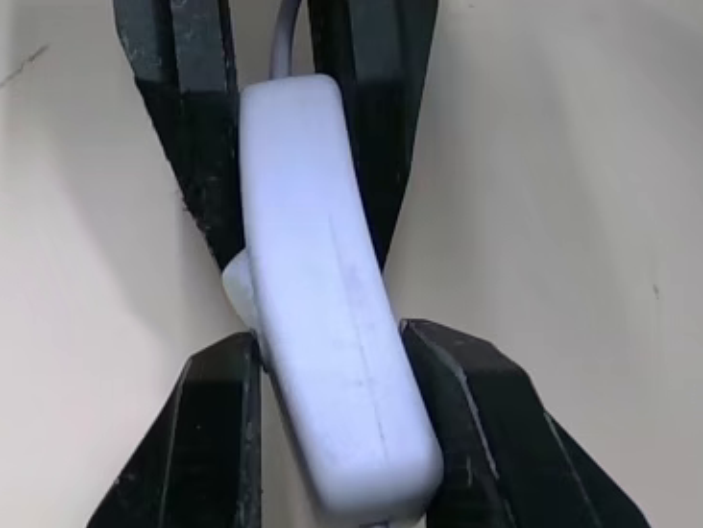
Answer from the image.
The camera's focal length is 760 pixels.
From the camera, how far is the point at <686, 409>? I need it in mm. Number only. 141
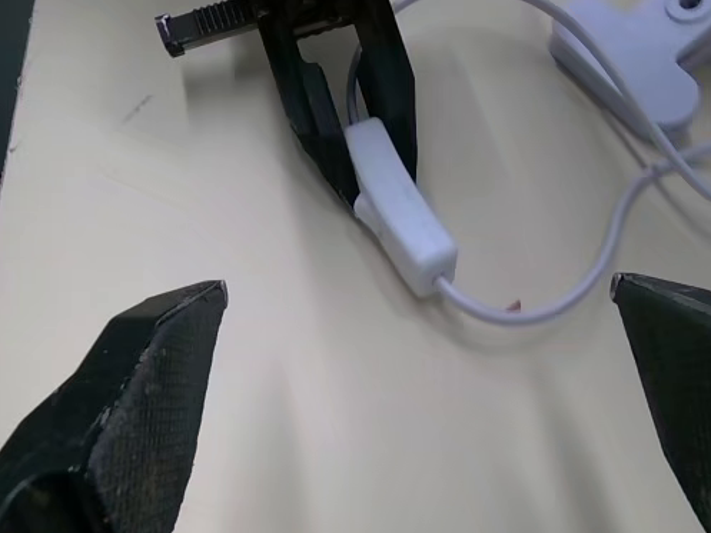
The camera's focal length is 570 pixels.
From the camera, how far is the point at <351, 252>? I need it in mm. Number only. 204
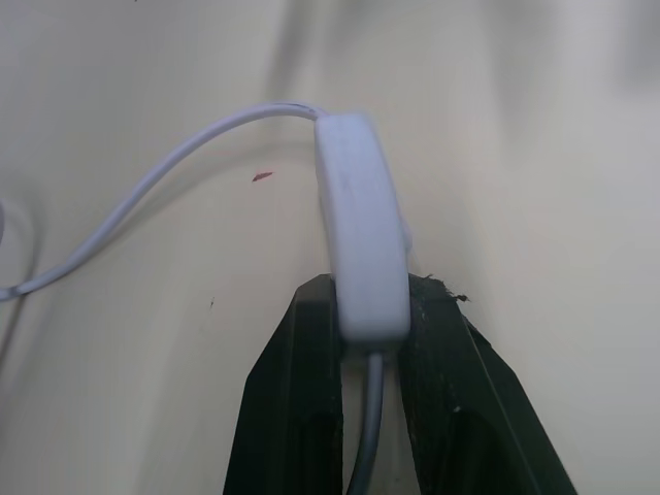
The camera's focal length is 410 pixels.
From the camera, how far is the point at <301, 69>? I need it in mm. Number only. 171
